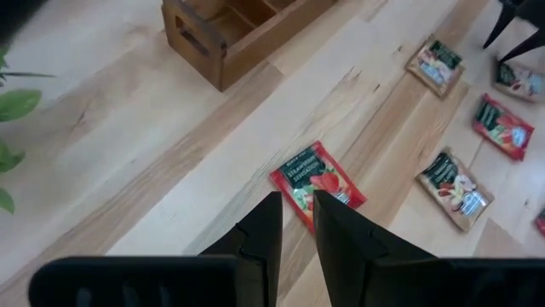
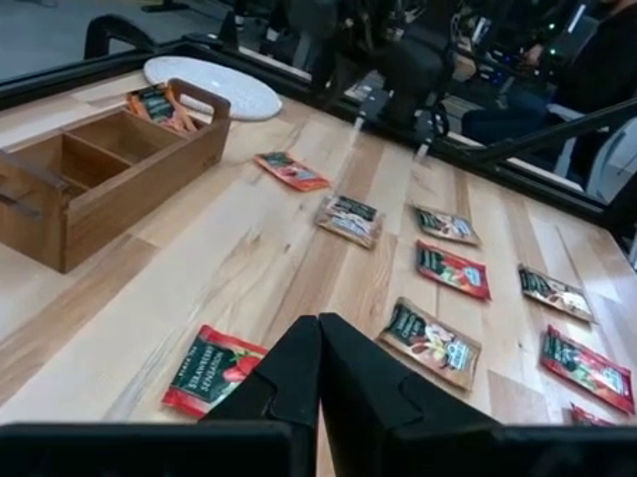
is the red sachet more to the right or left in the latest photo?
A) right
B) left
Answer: A
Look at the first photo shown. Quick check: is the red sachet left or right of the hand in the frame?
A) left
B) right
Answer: B
